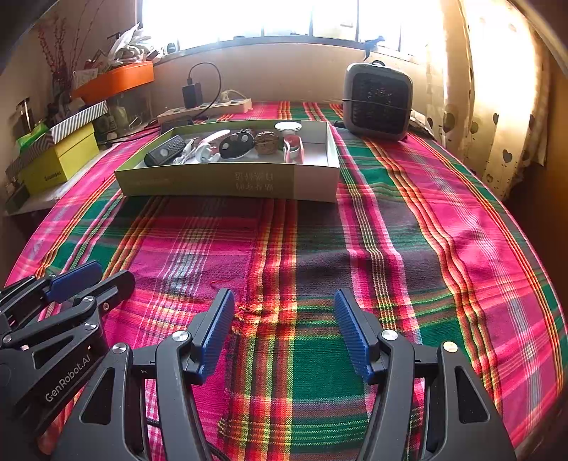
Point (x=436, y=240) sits 6.1 in from the camera.
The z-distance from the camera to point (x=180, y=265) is 5.6 in.
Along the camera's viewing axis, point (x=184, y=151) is 10.0 in out.
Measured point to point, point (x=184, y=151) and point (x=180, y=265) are 7.3 in apart.
